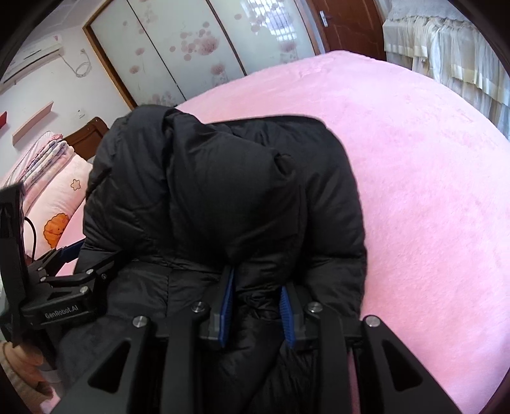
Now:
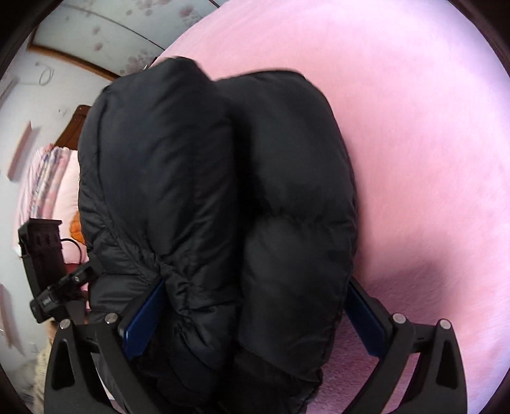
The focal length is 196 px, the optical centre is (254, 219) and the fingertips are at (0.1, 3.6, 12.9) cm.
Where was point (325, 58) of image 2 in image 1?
[340, 130]
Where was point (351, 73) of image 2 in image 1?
[360, 142]
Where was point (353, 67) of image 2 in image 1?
[364, 139]
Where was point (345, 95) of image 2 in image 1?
[355, 157]
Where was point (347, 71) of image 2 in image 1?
[357, 141]
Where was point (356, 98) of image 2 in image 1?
[363, 160]
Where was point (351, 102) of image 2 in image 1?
[359, 163]
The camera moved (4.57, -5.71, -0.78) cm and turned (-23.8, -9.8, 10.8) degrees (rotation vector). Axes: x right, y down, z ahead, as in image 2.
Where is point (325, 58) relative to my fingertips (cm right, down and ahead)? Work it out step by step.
Match in image 1: (340, 130)
Lens distortion: too large to triangulate
Estimated depth ≈ 15.9 cm
Right of the camera ≈ 8.2 cm
Down from the camera ≈ -18.9 cm
Offset = (right, down, depth) - fingertips = (8.2, -18.9, 15.9) - (0.1, 3.6, 12.9) = (8.1, -22.5, 3.0) cm
Would closing now pinch that exact spot? no
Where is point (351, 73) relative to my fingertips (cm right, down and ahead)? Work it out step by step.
Match in image 1: (360, 142)
Lens distortion: too large to triangulate
Estimated depth ≈ 13.9 cm
Right of the camera ≈ 9.8 cm
Down from the camera ≈ -14.9 cm
Offset = (right, down, depth) - fingertips = (9.8, -14.9, 13.9) - (0.1, 3.6, 12.9) = (9.7, -18.5, 1.0) cm
Would closing now pinch that exact spot? no
